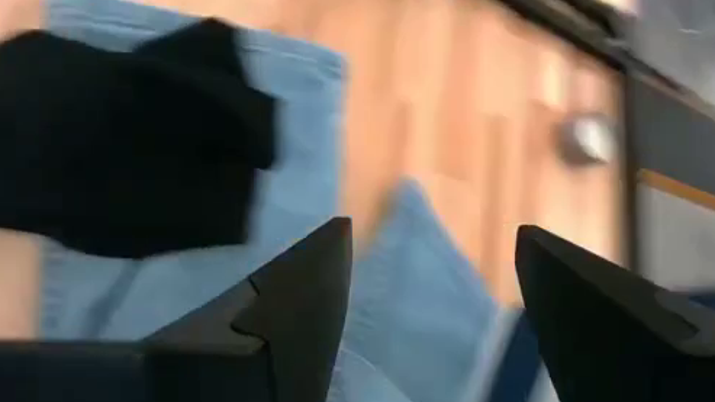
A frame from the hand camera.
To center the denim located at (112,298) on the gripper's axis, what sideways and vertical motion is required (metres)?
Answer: 0.166 to the left and 0.104 down
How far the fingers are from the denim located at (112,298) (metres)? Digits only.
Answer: 0.236
